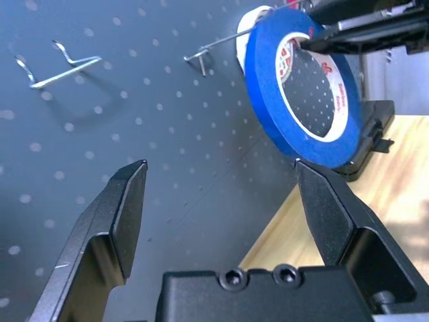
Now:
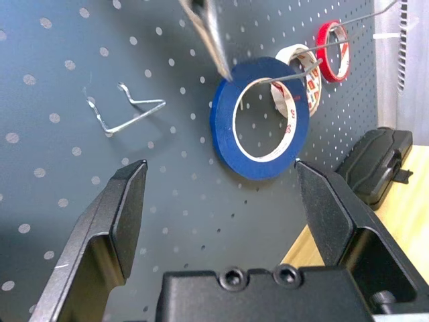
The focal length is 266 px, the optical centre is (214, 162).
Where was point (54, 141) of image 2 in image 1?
out of view
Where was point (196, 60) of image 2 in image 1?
[146, 19]
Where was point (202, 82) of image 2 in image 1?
[156, 45]
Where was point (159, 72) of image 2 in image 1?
[102, 31]
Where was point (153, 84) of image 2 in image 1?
[95, 43]
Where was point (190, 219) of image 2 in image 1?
[152, 190]
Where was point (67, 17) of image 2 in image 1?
out of view
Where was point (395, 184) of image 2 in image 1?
[376, 153]
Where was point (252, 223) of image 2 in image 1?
[224, 195]
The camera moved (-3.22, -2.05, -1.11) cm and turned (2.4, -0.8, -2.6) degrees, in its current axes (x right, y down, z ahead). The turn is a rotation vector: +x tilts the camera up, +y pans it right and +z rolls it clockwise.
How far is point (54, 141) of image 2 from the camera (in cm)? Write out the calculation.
Same point in image 1: out of view, so can't triangulate
Depth by eye: about 16.7 cm
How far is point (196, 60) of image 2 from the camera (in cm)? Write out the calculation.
Same point in image 1: (146, 19)
Lens distortion: small
Without the rotation = (146, 19) rotated by (-2.4, 0.8, 2.6) degrees = (157, 31)
Shift in x = 157 - 196 = -39 px
Pixels from centre = 157 - 214 = -57 px
Depth = (focal length * move right - pixels from centre * move ahead) / shift = (266 * (-3.22) - (-57) * (-1.11)) / (-39) = (-856.52 - 63.27) / (-39) = -919.79 / (-39) = 23.6 cm
